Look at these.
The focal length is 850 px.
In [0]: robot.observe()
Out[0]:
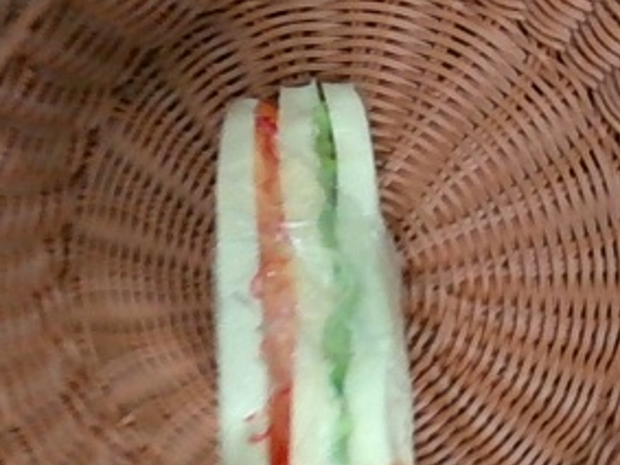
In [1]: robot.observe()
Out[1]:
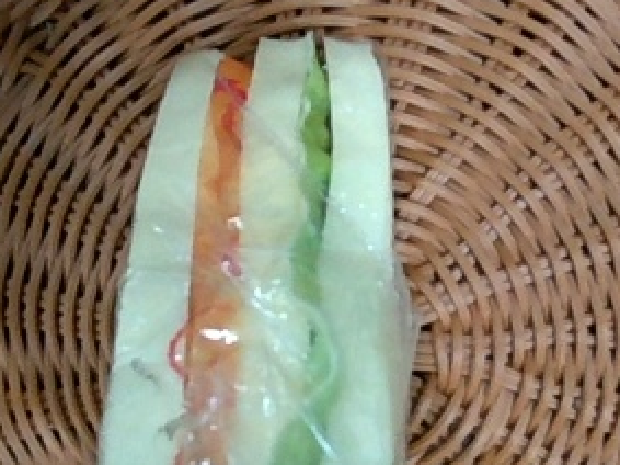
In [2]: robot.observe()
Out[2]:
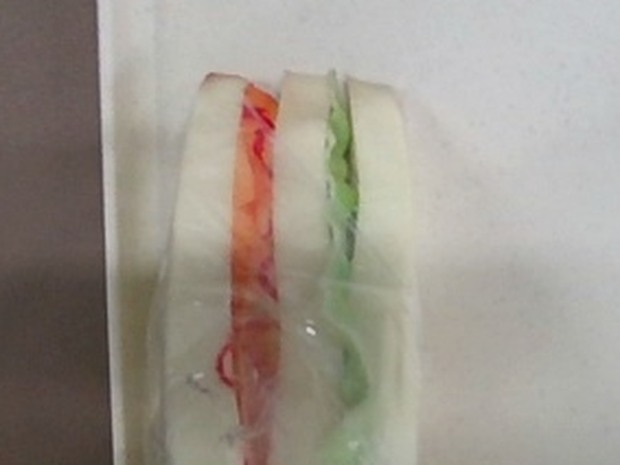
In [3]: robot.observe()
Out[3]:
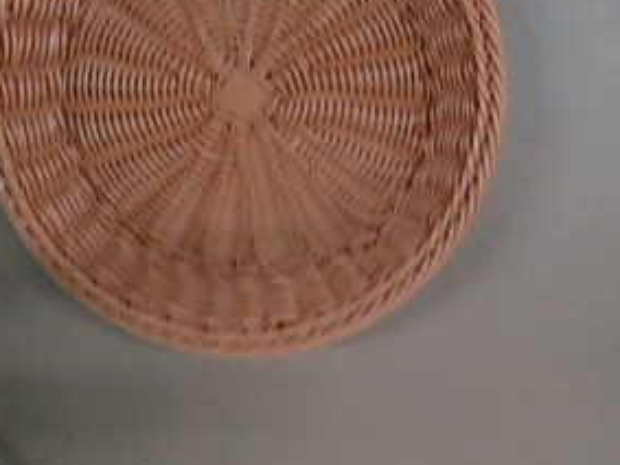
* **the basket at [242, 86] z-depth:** 507 millimeters
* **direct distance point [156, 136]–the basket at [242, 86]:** 60 millimeters
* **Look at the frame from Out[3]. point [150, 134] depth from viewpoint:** 515 millimeters
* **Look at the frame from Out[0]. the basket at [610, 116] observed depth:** 290 millimeters
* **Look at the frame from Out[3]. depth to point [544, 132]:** 518 millimeters
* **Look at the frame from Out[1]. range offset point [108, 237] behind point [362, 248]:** 63 millimeters
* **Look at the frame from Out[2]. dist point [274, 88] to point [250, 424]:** 90 millimeters
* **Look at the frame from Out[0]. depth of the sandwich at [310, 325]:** 245 millimeters
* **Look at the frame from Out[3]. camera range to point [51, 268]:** 490 millimeters
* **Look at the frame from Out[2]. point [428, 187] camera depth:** 206 millimeters
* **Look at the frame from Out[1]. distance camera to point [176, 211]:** 150 millimeters
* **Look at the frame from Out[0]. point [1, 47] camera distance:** 281 millimeters
